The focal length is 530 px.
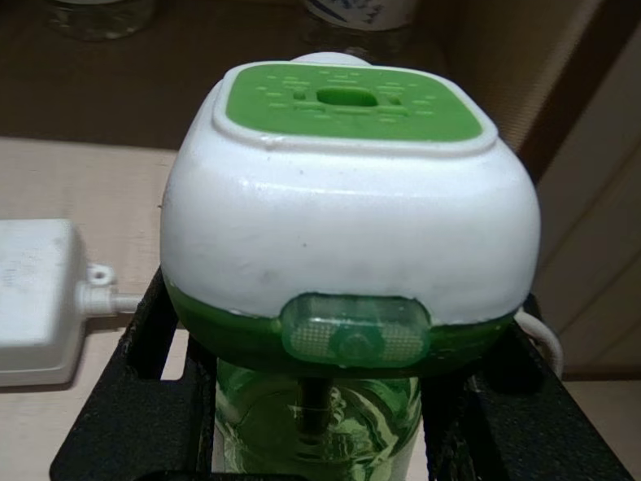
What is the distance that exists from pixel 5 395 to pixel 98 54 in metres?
0.211

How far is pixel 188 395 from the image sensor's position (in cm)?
7.4

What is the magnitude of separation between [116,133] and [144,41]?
0.079m

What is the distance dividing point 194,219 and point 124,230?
17.8 centimetres

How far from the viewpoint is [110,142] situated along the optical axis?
26.4 centimetres

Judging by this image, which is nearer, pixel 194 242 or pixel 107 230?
pixel 194 242

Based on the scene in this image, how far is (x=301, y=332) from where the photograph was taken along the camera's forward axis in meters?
0.065

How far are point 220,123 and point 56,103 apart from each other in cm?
25.5

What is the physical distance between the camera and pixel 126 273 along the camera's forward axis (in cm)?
21.3

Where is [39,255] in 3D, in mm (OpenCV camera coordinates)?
(-98, 5, 175)

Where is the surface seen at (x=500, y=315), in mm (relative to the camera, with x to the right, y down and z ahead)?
(23, 10, 71)

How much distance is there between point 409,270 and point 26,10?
0.354 meters

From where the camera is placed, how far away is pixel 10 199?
0.235 metres

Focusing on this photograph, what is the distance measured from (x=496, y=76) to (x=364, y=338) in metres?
0.221

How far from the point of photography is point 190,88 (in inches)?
11.69

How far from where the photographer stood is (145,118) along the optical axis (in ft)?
0.912

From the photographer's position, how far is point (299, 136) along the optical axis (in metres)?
0.066

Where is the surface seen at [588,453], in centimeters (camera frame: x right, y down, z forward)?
(3.4, 2.7, 7.0)

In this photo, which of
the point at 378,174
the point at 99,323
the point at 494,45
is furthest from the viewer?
the point at 494,45

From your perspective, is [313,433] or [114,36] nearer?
[313,433]

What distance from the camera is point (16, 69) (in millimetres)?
288

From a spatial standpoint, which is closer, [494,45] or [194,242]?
[194,242]

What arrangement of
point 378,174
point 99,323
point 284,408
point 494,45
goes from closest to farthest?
point 378,174
point 284,408
point 99,323
point 494,45
